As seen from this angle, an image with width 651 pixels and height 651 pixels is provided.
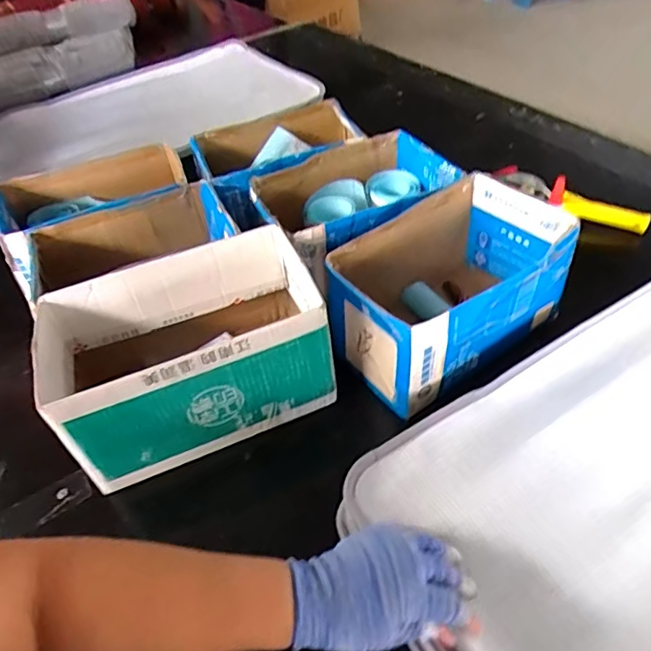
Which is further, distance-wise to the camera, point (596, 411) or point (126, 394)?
point (596, 411)

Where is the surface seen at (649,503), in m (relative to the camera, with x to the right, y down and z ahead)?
(0.307, 0.168, 0.498)

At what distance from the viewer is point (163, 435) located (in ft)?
1.891

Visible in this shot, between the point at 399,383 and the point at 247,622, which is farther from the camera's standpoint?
the point at 399,383

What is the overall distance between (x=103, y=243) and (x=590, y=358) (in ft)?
2.274

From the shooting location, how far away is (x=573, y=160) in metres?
1.022

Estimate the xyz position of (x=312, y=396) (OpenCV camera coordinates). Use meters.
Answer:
(-0.015, 0.087, 0.639)

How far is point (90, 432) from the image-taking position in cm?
53.8

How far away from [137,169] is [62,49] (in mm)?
1006

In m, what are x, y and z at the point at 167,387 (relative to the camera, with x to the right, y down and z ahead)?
(-0.160, 0.063, 0.532)

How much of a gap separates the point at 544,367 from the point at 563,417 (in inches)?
2.53

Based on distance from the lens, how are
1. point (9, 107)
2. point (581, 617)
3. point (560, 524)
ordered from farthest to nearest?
point (9, 107), point (560, 524), point (581, 617)

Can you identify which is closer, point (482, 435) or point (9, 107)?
point (482, 435)

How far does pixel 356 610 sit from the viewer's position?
39.7cm

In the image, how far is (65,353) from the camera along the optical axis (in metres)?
0.659

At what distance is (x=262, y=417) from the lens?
2.050ft

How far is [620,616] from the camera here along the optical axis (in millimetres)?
430

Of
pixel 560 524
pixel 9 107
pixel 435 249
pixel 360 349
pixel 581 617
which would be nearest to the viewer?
pixel 581 617

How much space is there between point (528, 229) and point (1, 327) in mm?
1005

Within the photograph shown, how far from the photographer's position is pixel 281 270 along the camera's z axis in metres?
0.686

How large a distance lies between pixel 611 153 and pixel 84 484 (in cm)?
106.6

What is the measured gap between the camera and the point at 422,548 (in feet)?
1.428

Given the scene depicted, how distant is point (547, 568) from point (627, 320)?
1.099 ft
